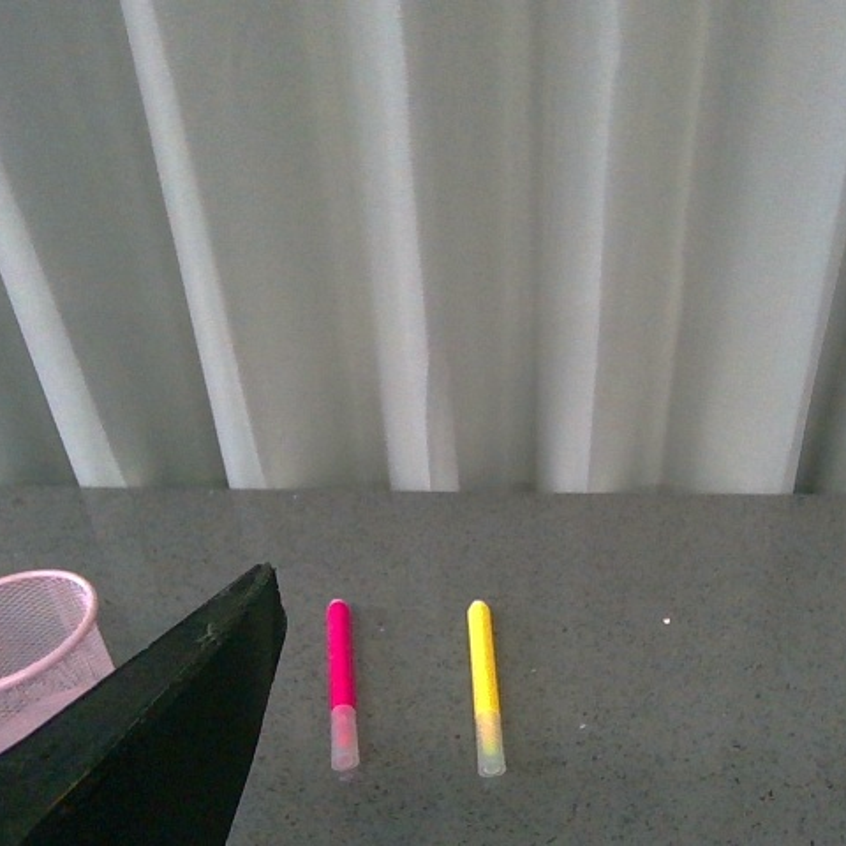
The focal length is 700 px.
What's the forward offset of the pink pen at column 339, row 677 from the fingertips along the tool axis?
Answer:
Around 23.0 centimeters to go.
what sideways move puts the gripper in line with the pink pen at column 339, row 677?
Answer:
Roughly 11.1 centimeters to the left for the pink pen at column 339, row 677.
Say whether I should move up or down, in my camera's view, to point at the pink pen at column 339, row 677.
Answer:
Down, in its own frame.
